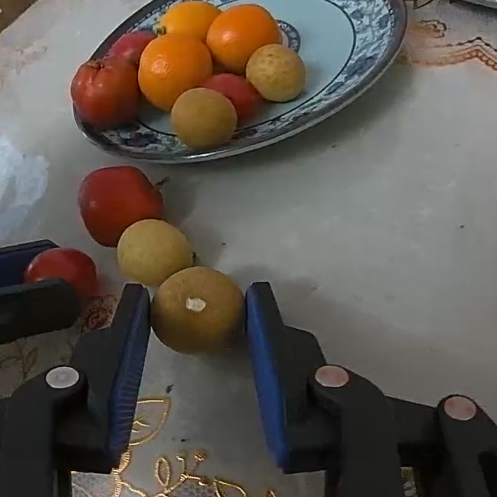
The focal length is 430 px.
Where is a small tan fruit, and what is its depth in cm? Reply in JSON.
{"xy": [278, 74], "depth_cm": 16.5}
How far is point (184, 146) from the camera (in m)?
0.17
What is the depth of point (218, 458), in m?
0.10
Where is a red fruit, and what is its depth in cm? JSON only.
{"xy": [115, 197], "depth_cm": 15.0}
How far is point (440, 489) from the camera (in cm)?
5.0
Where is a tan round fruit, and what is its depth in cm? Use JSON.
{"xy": [197, 307], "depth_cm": 10.9}
